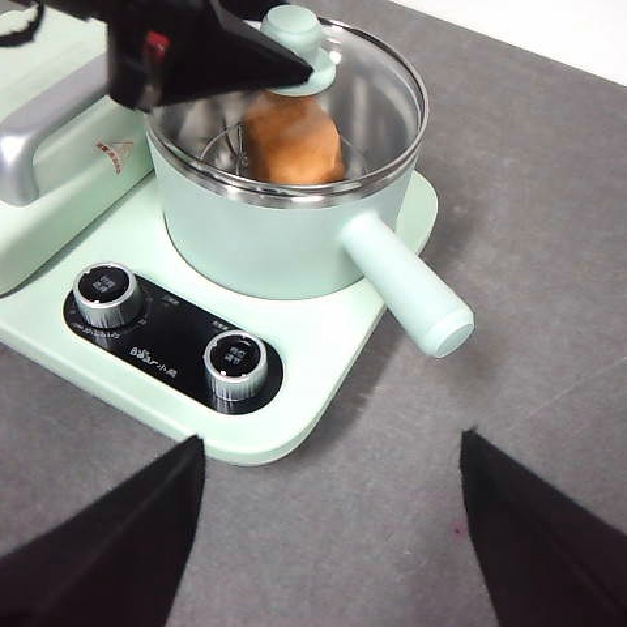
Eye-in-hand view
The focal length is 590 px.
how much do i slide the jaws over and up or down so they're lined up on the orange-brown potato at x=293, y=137 2.2 cm to the left / 4.4 cm up.
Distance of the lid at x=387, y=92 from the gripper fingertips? 28.2 cm.
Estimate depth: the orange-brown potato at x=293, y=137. 32.3 cm.
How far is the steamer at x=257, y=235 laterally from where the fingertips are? 4.0 cm to the left.
